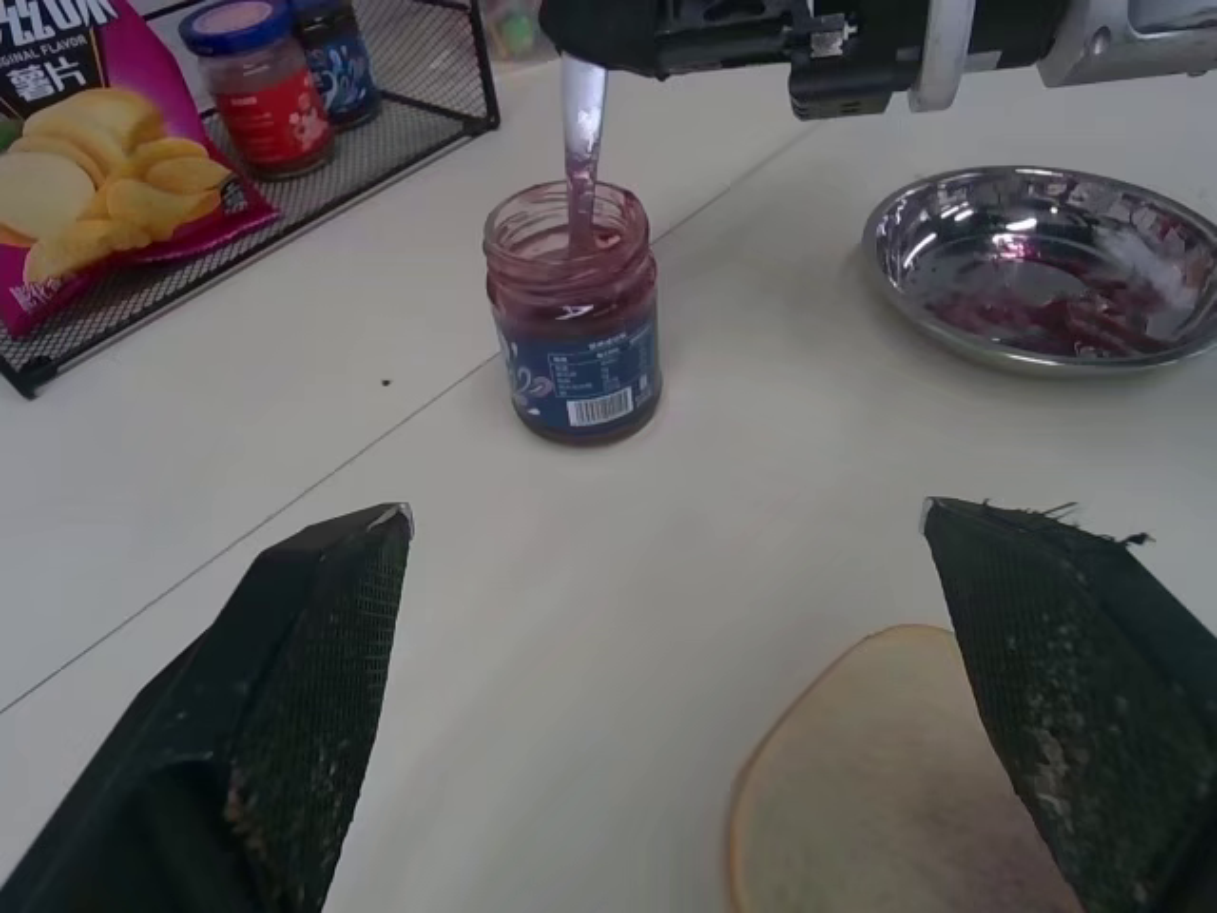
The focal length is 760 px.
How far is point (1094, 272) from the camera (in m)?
0.31
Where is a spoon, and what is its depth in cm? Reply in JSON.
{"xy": [580, 134], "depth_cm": 24.0}
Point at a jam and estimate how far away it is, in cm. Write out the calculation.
Location: (569, 286)
Endpoints: (492, 317), (655, 308)
Size in pixels = √((655 − 492)² + (317 − 308)²) = 163 px
Real size ≈ 5.4 cm
Depth = focal length × real size ÷ size in pixels = 760 × 5.4 ÷ 163 = 25.2 cm
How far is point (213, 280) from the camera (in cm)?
37.8
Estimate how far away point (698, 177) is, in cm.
40.4
